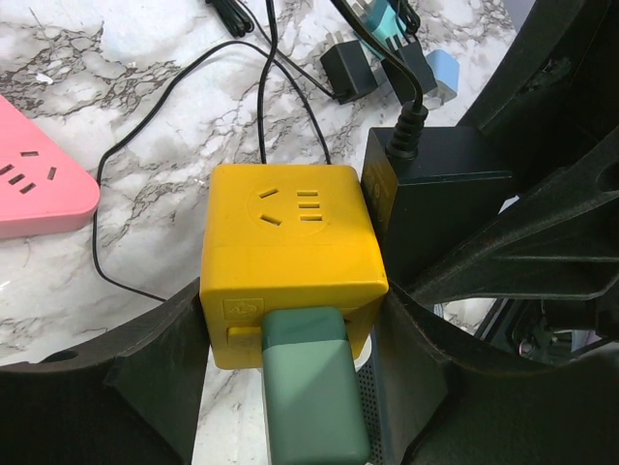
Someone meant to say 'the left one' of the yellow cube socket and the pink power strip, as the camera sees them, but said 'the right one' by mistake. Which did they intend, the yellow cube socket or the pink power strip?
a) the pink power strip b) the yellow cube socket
a

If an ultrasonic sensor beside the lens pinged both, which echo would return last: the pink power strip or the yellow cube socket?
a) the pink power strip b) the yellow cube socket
a

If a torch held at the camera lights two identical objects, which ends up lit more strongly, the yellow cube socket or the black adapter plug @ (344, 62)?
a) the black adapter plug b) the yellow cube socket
b

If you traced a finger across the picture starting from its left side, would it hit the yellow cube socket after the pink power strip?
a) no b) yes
b

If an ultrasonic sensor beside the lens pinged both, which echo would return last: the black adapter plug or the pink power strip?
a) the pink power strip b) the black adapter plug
b

